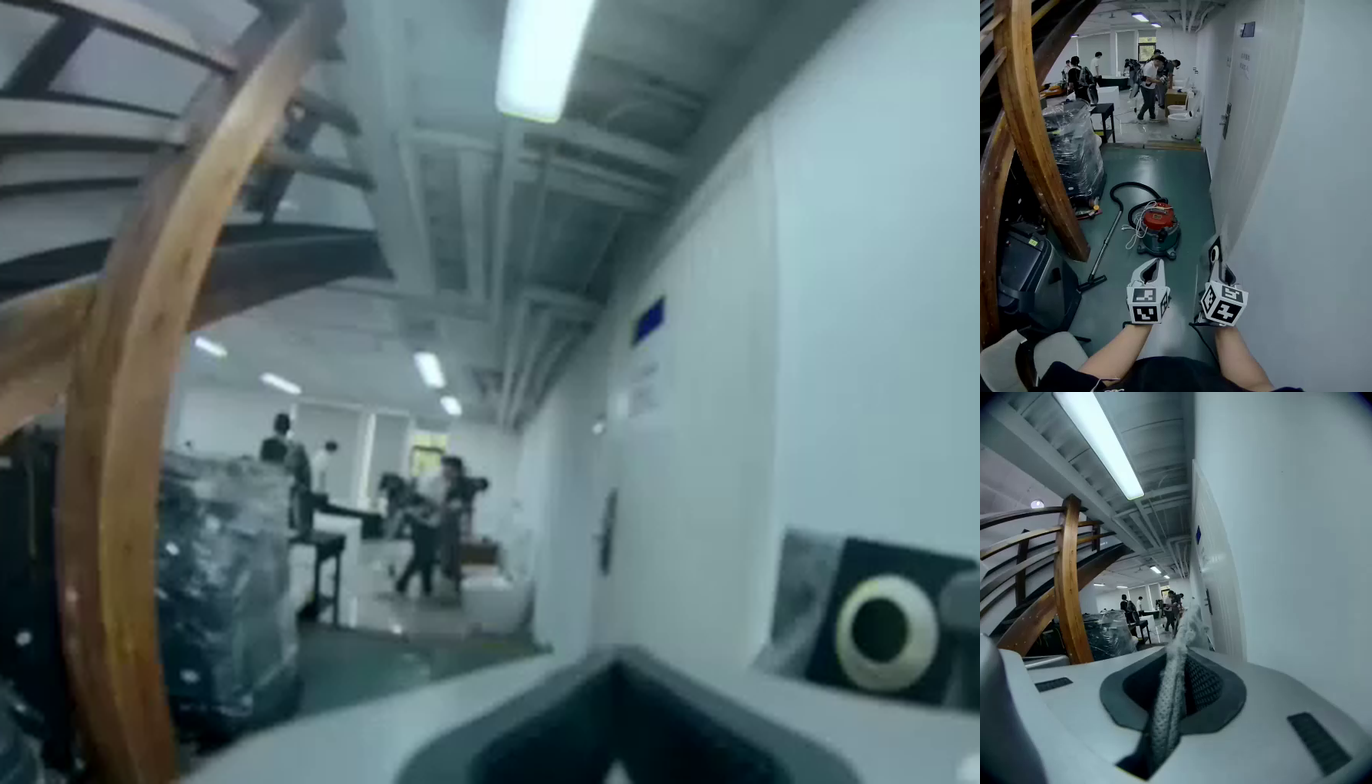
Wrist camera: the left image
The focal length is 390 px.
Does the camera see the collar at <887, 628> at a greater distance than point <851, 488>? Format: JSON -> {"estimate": false}
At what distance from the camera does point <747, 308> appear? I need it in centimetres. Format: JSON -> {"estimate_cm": 75.1}
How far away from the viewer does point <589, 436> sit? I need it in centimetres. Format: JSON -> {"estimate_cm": 197.5}
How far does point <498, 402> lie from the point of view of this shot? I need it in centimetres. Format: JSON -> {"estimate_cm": 422.5}
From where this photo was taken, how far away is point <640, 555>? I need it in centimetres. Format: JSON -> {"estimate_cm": 107.1}
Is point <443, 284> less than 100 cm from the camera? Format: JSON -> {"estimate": false}
